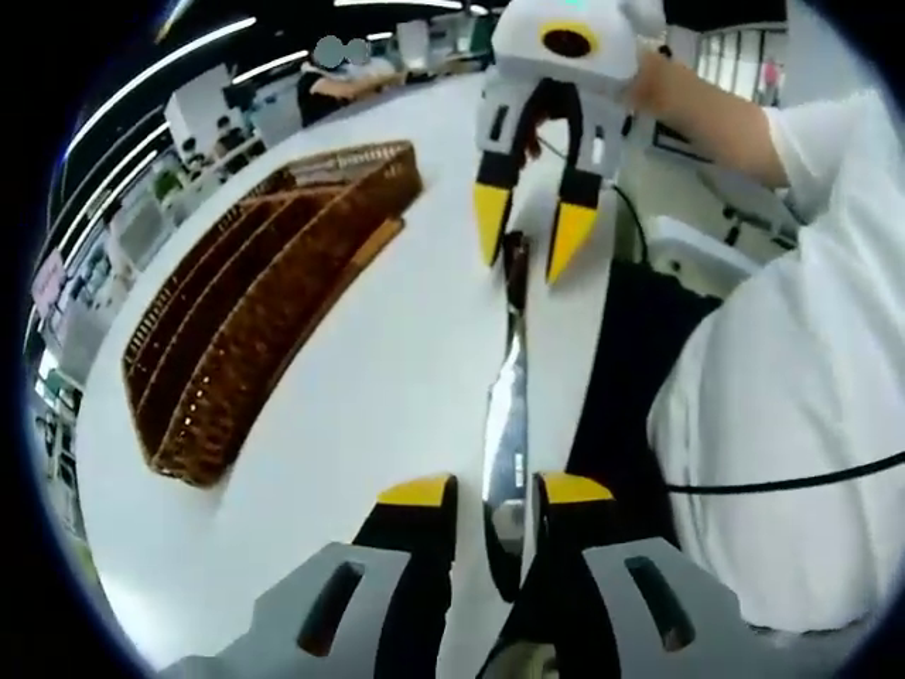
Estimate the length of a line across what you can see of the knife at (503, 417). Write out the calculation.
True size ≈ 1.9 cm
Opposite edges: (487, 417), (527, 417)
Apparent size = 527 - 487 = 40 px
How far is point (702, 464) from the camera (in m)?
0.15
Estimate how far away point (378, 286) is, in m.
0.20
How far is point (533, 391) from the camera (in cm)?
14.6
